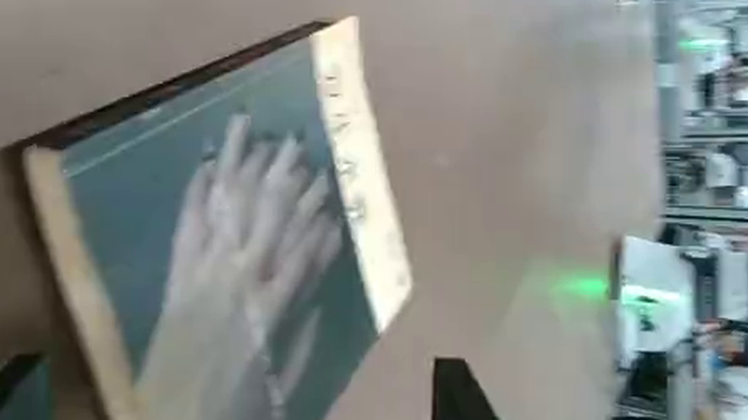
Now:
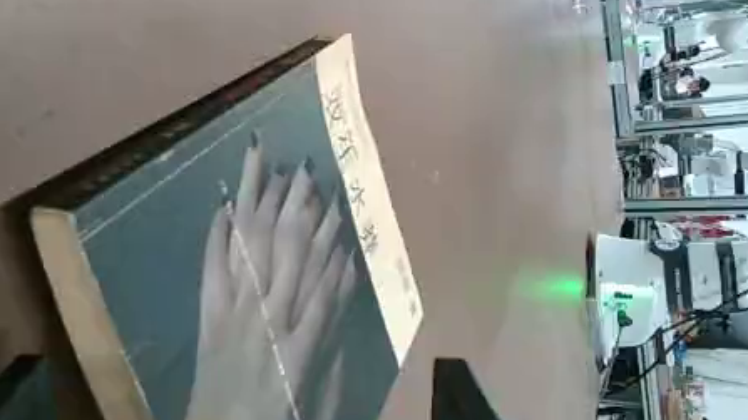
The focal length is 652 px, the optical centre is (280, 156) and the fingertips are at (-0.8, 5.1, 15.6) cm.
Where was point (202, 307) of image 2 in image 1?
[175, 247]
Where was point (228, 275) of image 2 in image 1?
[204, 223]
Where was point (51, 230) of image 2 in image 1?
[40, 165]
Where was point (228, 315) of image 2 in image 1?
[202, 257]
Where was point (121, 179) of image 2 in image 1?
[109, 128]
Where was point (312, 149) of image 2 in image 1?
[303, 121]
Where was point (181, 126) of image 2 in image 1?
[173, 88]
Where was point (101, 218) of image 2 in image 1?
[87, 159]
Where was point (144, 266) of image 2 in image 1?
[123, 205]
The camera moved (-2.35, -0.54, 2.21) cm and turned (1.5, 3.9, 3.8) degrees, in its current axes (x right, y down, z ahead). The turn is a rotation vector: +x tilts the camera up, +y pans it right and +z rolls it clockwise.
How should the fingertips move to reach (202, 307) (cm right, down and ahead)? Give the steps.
In image 1: (175, 247)
Lens distortion: small
Without the rotation = (175, 247) rotated by (-1.5, -3.9, -3.8) degrees = (135, 274)
Disparity in x = 135 - 202 = -67 px
Pixels from centre = 135 - 280 = -145 px
Depth = (focal length · move right - pixels from centre · move ahead) / disparity = (652 · (-2.35) - (-145) · 2.21) / (-67) = (-1532.2 - (-320.45)) / (-67) = -1211.75 / (-67) = 18.1 cm
Right of the camera = (x - centre x) · depth / focal length = (202 - 280) · 18.1 / 652 = -2.2 cm
Down from the camera = (y - centre y) · depth / focal length = (307 - 156) · 18.1 / 652 = 4.2 cm
Offset = (right, down, depth) - fingertips = (-2.2, 4.2, 18.1) - (-0.8, 5.1, 15.6) = (-1.4, -0.9, 2.5) cm
Between the fingers? no
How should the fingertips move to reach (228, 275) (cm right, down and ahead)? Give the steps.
In image 1: (204, 223)
Lens distortion: small
Without the rotation = (204, 223) rotated by (-1.5, -3.9, -3.8) degrees = (164, 248)
Disparity in x = 164 - 228 = -64 px
Pixels from centre = 164 - 280 = -116 px
Depth = (focal length · move right - pixels from centre · move ahead) / disparity = (652 · (-2.35) - (-116) · 2.21) / (-64) = (-1532.2 - (-256.36)) / (-64) = -1275.84 / (-64) = 19.9 cm
Right of the camera = (x - centre x) · depth / focal length = (228 - 280) · 19.9 / 652 = -1.6 cm
Down from the camera = (y - centre y) · depth / focal length = (275 - 156) · 19.9 / 652 = 3.6 cm
Offset = (right, down, depth) - fingertips = (-1.6, 3.6, 19.9) - (-0.8, 5.1, 15.6) = (-0.8, -1.5, 4.3) cm
Between the fingers? no
